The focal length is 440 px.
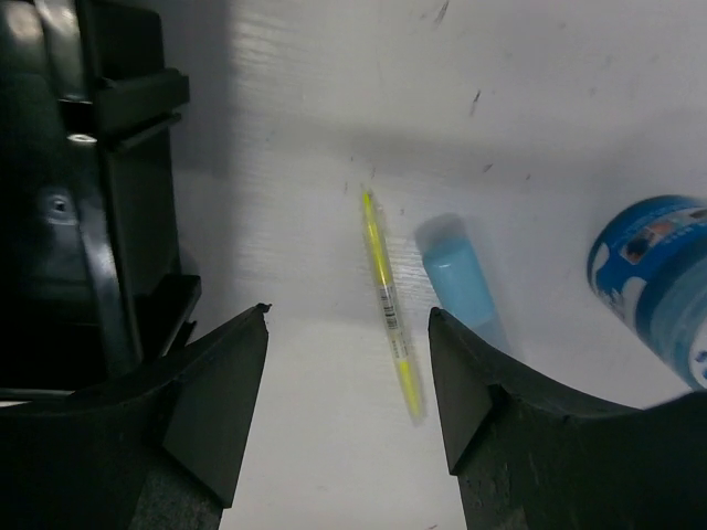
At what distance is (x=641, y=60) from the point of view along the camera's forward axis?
0.183 meters

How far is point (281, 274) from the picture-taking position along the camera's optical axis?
0.713 feet

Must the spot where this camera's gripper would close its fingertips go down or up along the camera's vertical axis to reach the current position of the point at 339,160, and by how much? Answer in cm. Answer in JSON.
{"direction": "up", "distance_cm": 6.4}

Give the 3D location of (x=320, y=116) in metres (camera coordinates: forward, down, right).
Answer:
(0.186, -0.062, -0.018)

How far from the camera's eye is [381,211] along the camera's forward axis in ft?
0.675

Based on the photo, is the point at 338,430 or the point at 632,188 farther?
the point at 338,430

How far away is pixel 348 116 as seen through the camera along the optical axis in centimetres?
18.6

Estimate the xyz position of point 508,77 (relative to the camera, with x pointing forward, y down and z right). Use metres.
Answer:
(0.183, -0.078, 0.062)

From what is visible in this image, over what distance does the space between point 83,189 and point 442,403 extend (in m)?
0.114

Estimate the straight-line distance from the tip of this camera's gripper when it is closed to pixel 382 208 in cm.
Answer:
7.3

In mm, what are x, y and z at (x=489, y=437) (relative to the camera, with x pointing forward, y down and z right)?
(77, 31, 23)

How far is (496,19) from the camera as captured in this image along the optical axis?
17.3 cm

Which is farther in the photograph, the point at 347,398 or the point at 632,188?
the point at 347,398

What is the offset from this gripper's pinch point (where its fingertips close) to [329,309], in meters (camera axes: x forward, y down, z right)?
(0.079, 0.006, -0.012)

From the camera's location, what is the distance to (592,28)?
0.176 metres

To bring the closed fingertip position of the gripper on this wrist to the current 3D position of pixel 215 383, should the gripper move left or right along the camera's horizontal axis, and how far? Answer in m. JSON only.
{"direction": "left", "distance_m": 0.028}

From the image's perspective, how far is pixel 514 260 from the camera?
0.726ft

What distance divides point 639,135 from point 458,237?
94mm

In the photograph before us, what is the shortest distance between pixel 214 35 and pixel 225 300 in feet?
0.400

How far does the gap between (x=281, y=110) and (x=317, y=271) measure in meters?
0.078

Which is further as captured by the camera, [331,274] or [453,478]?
[331,274]

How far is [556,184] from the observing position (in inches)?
8.08

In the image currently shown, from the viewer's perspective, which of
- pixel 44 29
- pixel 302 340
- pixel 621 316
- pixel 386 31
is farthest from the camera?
pixel 302 340

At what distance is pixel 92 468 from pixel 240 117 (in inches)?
6.16

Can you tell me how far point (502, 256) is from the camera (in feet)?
0.723

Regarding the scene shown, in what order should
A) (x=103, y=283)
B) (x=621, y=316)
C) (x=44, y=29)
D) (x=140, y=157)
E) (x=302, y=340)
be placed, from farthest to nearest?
(x=302, y=340) → (x=621, y=316) → (x=140, y=157) → (x=103, y=283) → (x=44, y=29)
